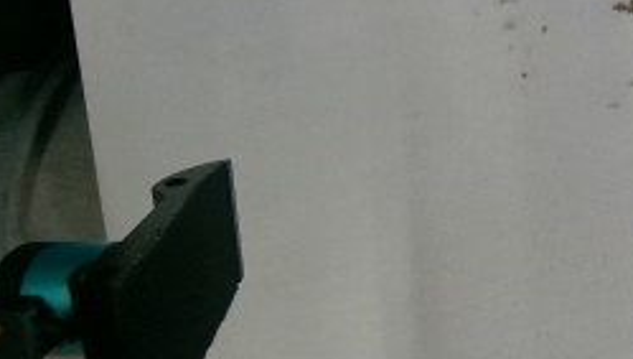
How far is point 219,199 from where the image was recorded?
104 mm

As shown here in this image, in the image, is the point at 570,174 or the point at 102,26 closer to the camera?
the point at 570,174

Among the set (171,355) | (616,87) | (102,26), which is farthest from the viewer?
(102,26)

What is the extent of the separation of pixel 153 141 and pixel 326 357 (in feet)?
0.390

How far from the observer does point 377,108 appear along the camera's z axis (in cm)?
23.5

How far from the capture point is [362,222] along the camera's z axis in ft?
0.784

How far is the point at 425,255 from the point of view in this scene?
23.7cm

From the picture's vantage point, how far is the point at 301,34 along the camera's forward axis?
0.237m

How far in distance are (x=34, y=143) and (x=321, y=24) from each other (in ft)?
0.669

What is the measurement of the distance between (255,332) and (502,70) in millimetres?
155

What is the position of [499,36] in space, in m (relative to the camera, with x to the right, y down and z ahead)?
(0.078, -0.061, 0.226)

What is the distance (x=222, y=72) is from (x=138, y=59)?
0.036m

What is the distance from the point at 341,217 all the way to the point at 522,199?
0.078 metres

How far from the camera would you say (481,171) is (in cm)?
23.1

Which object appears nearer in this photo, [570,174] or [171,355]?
[171,355]

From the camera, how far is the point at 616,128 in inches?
8.77

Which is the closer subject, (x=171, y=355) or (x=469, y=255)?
(x=171, y=355)

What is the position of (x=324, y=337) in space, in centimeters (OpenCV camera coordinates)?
(0.4, 6.8, 24.4)

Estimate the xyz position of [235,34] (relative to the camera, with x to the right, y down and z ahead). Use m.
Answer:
(-0.034, -0.062, 0.240)

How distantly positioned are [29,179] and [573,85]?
300 millimetres

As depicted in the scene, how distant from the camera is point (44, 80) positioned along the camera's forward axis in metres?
0.358

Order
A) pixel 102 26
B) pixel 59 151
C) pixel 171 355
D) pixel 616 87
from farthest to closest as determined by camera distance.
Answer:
pixel 59 151 → pixel 102 26 → pixel 616 87 → pixel 171 355

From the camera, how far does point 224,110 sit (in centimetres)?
24.3
